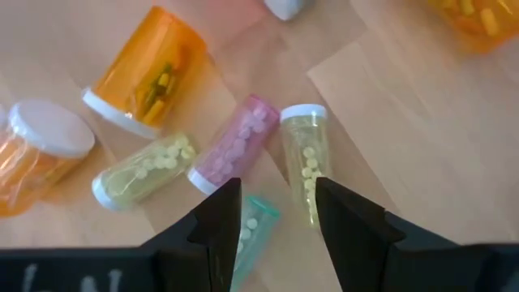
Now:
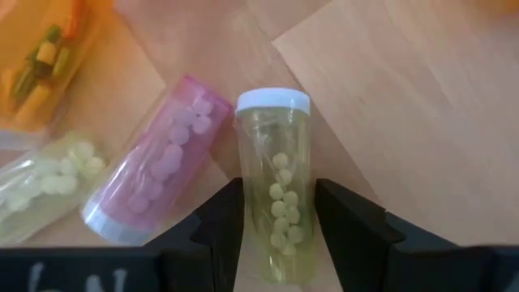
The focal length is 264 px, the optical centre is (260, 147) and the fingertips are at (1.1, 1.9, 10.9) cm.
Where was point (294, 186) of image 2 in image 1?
[319, 168]
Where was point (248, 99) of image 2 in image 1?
[288, 112]
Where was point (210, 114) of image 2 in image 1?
[264, 120]
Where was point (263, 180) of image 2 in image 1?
[299, 161]
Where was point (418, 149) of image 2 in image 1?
[408, 148]
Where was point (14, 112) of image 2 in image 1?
[143, 115]
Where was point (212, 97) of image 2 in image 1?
[267, 109]
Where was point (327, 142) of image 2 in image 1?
[342, 139]
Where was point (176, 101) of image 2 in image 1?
[243, 111]
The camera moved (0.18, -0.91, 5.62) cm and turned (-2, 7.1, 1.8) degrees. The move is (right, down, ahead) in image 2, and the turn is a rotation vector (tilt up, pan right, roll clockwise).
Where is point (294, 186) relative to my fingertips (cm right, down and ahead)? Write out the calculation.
Match in image 1: (319, 168)
Lens distortion: small
Corrected for the turn = (319, 168) rotated by (2, -7.1, -1.8) degrees = (286, 157)
Disparity in y = 157 - 186 = -29 px
Pixels from centre = 157 - 147 = 10 px
Depth = (focal length * move down - pixels from centre * move ahead) / disparity = (264 * (-0.91) - 10 * 5.62) / (-29) = (-240.24 - 56.2) / (-29) = -296.44 / (-29) = 10.2 cm
Right of the camera = (x - centre x) * depth / focal length = (294 - 260) * 10.2 / 264 = 1.3 cm
Down from the camera = (y - centre y) * depth / focal length = (186 - 147) * 10.2 / 264 = 1.5 cm
Offset = (right, down, depth) - fingertips = (1.3, 1.5, 10.2) - (1.1, 1.9, 10.9) = (0.2, -0.4, -0.7) cm
Between the fingers? yes
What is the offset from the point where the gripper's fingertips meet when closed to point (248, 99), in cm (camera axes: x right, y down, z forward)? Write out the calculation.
Match in image 1: (288, 112)
Lens distortion: small
Corrected for the turn = (288, 112) rotated by (2, -7.1, -1.8) degrees = (254, 102)
Disparity in x = 254 - 248 = 6 px, too small to triangulate
Depth ~ 9.6 cm
Right of the camera = (x - centre x) * depth / focal length = (248 - 260) * 9.6 / 264 = -0.4 cm
Down from the camera = (y - centre y) * depth / focal length = (99 - 147) * 9.6 / 264 = -1.7 cm
Offset = (right, down, depth) - fingertips = (-0.4, -1.7, 9.6) - (1.1, 1.9, 10.9) = (-1.5, -3.6, -1.3) cm
Between the fingers? no
